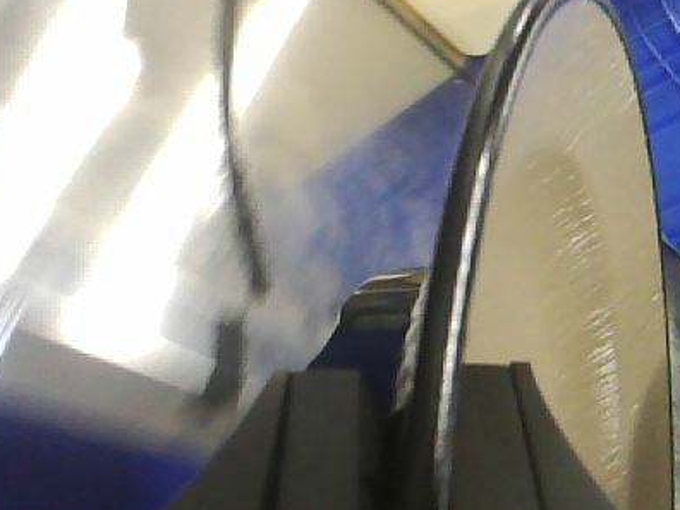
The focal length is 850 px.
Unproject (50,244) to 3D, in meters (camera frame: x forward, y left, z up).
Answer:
(0.308, 0.102, 0.004)

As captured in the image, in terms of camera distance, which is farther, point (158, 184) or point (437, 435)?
point (158, 184)

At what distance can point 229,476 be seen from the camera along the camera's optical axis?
89mm

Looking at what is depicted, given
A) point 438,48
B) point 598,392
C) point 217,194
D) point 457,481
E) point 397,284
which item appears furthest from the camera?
point 438,48

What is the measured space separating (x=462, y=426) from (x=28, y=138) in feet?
0.893

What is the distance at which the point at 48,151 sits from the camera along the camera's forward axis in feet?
1.079

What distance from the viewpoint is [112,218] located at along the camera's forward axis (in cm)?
33.4

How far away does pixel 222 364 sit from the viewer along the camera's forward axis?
13.40 inches

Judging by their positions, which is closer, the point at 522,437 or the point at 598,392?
the point at 522,437

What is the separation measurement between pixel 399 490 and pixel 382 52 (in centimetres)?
53.2

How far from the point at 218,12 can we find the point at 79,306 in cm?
22.2

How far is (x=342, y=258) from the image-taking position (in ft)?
1.439

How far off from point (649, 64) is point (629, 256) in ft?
1.753

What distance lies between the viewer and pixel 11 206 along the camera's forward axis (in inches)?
11.95

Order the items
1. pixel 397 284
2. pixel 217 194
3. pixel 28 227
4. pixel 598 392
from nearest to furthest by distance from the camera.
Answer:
pixel 397 284 → pixel 598 392 → pixel 28 227 → pixel 217 194

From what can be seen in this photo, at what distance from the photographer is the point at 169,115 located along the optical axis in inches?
15.33

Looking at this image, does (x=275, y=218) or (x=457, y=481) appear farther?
(x=275, y=218)

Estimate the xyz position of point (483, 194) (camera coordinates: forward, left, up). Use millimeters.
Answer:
(103, -18, 7)

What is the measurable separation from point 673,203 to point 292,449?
31.44 inches

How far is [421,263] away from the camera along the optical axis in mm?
506

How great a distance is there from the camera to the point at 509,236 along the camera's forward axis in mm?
182

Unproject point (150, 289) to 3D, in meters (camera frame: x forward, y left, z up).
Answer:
(0.331, 0.072, -0.013)

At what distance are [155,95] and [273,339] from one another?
0.124 m
